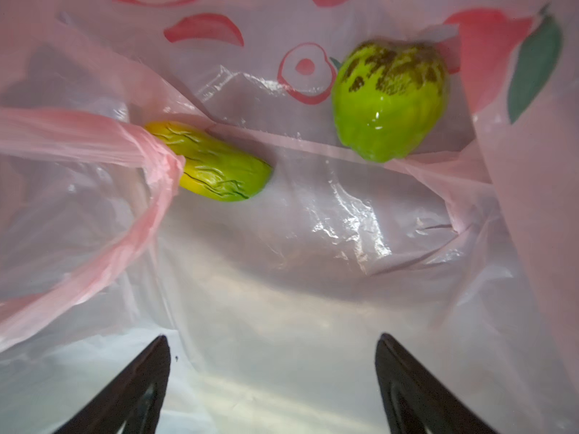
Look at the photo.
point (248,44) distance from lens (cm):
22.2
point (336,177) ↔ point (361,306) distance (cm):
11.6
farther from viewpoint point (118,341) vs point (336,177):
point (118,341)
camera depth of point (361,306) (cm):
23.9
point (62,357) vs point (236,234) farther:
point (62,357)
